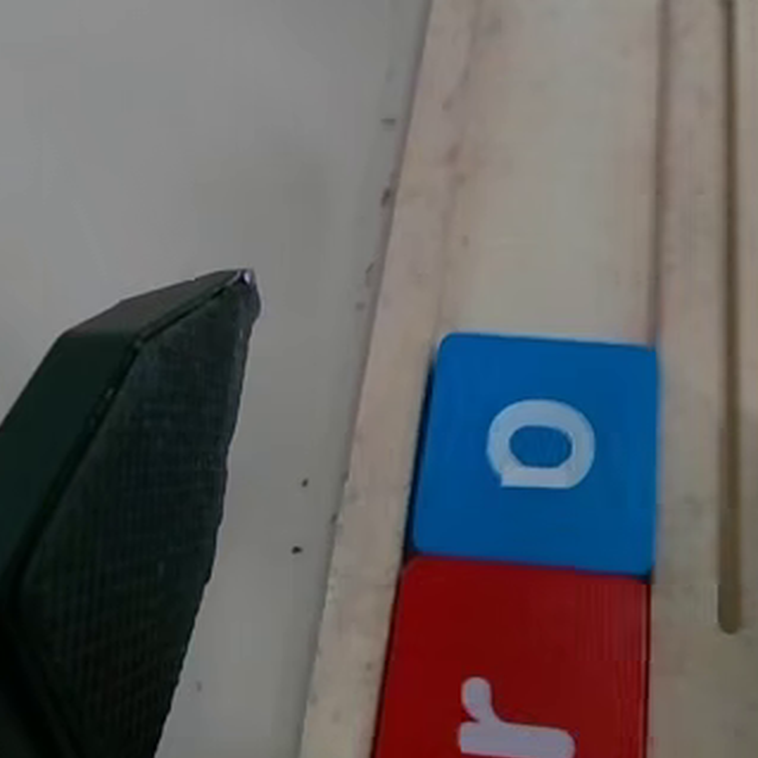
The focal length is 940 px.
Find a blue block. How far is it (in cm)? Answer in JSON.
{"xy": [538, 457], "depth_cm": 12.0}
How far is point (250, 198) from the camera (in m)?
0.152
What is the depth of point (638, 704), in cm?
10.7
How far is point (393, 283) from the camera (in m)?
0.143
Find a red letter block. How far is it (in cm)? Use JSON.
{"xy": [516, 664], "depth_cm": 10.9}
